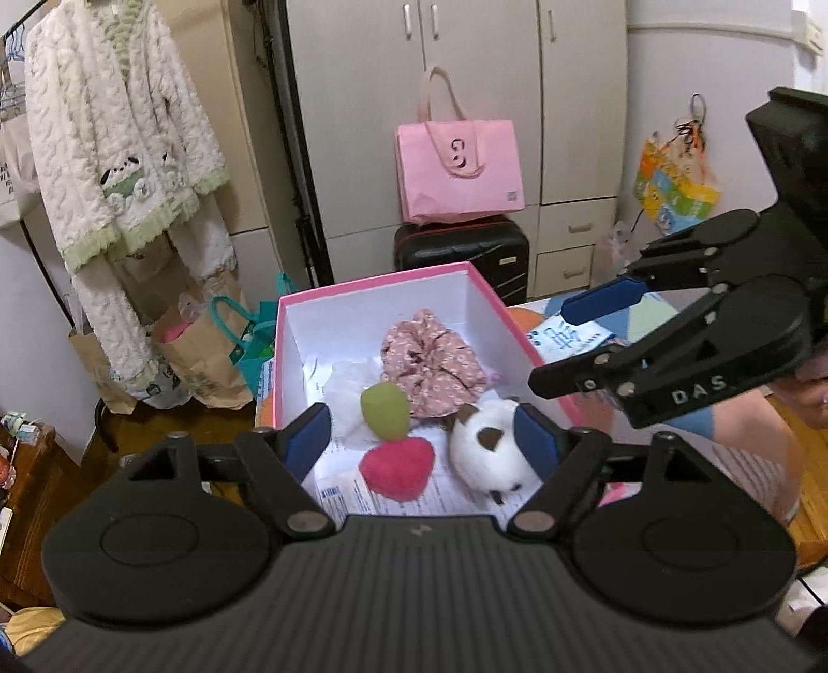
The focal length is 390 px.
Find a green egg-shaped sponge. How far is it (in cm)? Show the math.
Pixel: (383, 403)
Edge pixels: (380, 382), (390, 440)
Span in the image = sqrt((390 - 380)**2 + (440 - 382)**2) = 59 px
True span ~ 5.0 cm
Distance = focal length * true span / span in the image = 390 * 5.0 / 59 = 33.1 cm
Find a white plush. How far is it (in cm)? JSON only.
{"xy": [496, 468], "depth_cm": 24.8}
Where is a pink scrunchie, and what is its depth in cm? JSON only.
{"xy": [427, 358], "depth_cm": 35.4}
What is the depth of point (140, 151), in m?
0.608
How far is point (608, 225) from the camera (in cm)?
129.1
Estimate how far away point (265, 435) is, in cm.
10.6
